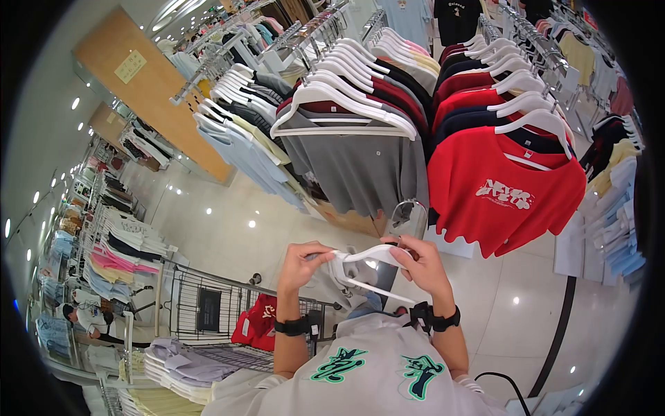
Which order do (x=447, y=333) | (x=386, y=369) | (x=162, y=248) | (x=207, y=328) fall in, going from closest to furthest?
1. (x=386, y=369)
2. (x=447, y=333)
3. (x=207, y=328)
4. (x=162, y=248)

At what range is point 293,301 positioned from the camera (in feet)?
1.31

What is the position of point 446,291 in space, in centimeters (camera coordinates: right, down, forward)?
(21.2, 15.5, 31.3)

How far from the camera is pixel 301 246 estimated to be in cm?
40.5

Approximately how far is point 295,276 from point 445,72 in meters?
0.63

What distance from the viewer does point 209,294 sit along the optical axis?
3.299ft

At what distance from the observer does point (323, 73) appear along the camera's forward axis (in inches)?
15.04

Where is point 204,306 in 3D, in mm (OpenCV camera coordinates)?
(-691, 572, 952)

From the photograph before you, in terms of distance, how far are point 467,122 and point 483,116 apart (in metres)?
0.04

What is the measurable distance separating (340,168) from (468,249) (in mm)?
1079

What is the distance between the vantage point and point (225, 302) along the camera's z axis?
1.08 meters

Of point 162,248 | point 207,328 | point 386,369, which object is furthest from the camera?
point 162,248

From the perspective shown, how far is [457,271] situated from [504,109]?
4.128 feet

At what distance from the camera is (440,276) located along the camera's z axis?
0.32 meters

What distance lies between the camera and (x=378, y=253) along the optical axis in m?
0.36

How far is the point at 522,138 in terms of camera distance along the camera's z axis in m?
0.28

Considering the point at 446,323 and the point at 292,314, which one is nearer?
the point at 446,323

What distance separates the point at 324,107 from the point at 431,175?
0.32 m

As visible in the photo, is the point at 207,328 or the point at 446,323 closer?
the point at 446,323

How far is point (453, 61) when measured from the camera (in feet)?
1.35

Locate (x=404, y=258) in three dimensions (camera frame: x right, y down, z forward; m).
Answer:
(0.131, 0.090, 0.335)

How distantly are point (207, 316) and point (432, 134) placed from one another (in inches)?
52.36
